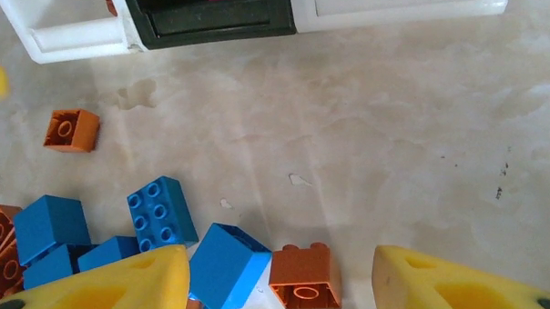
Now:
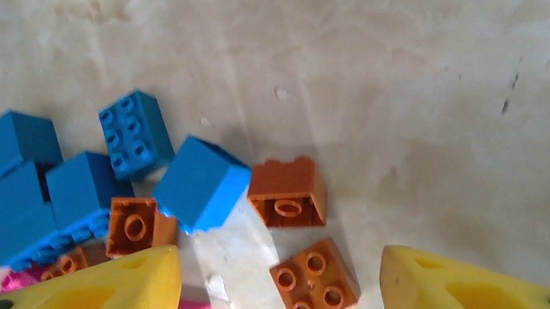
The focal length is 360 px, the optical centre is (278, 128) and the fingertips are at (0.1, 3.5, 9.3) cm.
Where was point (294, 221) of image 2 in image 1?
[312, 304]
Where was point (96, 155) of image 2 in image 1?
[125, 239]
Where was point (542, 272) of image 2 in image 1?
out of view
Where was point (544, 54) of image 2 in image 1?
[528, 145]
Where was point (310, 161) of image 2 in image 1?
[325, 248]
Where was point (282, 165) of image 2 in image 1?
[300, 251]
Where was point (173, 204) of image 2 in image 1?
[198, 289]
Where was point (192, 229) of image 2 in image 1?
out of view
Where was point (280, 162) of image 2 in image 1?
[297, 248]
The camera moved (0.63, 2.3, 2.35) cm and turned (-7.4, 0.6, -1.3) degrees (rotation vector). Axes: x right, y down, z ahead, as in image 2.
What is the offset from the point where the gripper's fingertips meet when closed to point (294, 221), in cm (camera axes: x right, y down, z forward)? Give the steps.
Same point in image 1: (312, 304)
Lens distortion: small
Corrected for the turn = (312, 304) rotated by (7.4, -0.6, 1.3) degrees = (303, 250)
Parallax in y = 250 − 221 = 29 px
Pixels from centre = 250 − 128 = 122 px
Depth = (focal length × move down − pixels from centre × move ahead) / parallax = (360 × 2.3 − 122 × 2.35) / 29 = (828 − 286.7) / 29 = 541.3 / 29 = 18.7 cm
Right of the camera = (x − centre x) × depth / focal length = (294 − 278) × 18.7 / 360 = 0.8 cm
Down from the camera = (y − centre y) × depth / focal length = (221 − 128) × 18.7 / 360 = 4.8 cm
From the fingertips = (right, down, depth) − fingertips = (0.8, 4.8, 18.7) − (0.1, 3.5, 9.3) = (0.7, 1.3, 9.4) cm
Would closing now pinch that exact spot? no
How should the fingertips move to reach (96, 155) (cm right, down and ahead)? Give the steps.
Same point in image 1: (125, 239)
Lens distortion: small
Corrected for the turn = (125, 239) rotated by (7.4, -0.6, 1.3) degrees = (123, 187)
Parallax in y = 187 − 155 = 32 px
Pixels from centre = 187 − 128 = 59 px
Depth = (focal length × move down − pixels from centre × move ahead) / parallax = (360 × 2.3 − 59 × 2.35) / 32 = (828 − 138.65) / 32 = 689.35 / 32 = 21.5 cm
Right of the camera ≈ -11.0 cm
Down from the camera ≈ 1.7 cm
From the fingertips = (right, down, depth) − fingertips = (-11.0, 1.7, 21.5) − (0.1, 3.5, 9.3) = (-11.1, -1.8, 12.2) cm
Would closing now pinch that exact spot? no
